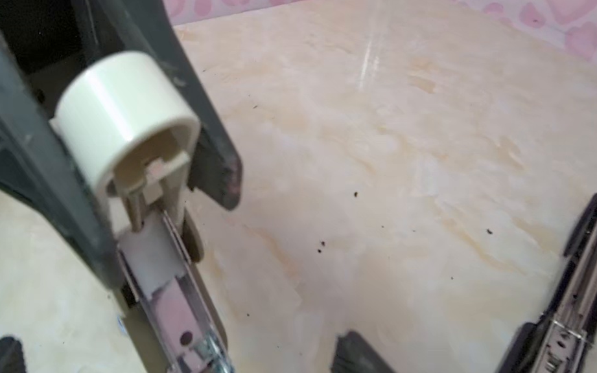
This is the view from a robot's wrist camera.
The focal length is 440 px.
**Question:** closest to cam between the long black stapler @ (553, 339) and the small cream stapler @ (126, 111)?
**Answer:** The small cream stapler.

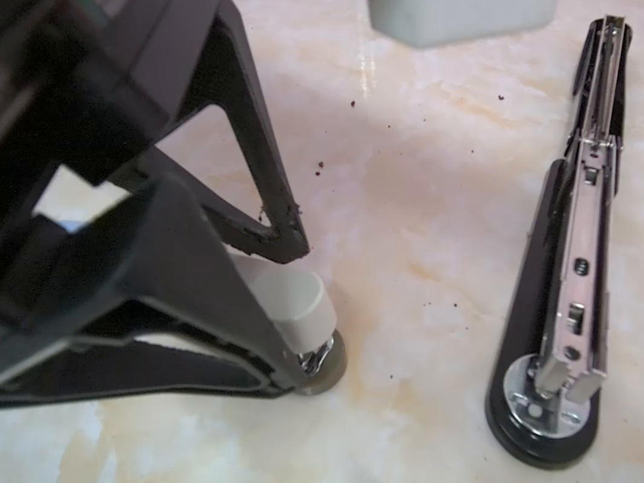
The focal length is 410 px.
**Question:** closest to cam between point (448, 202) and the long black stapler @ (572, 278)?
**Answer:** The long black stapler @ (572, 278).

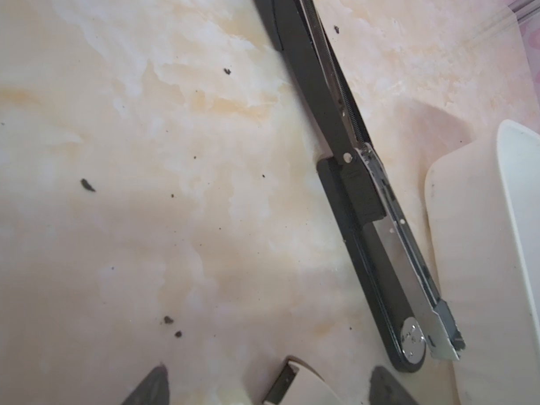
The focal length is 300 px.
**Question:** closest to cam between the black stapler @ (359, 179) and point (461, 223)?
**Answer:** The black stapler @ (359, 179).

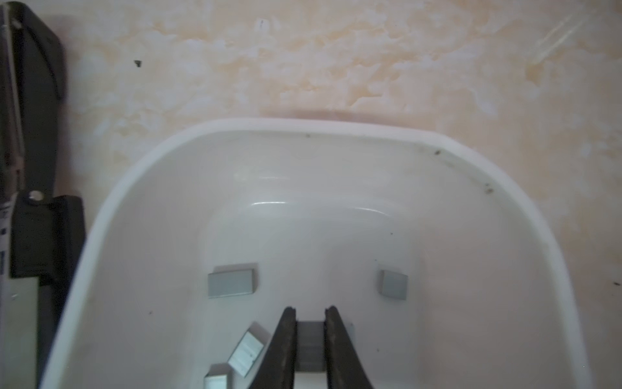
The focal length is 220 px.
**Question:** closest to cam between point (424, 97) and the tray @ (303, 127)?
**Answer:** The tray @ (303, 127).

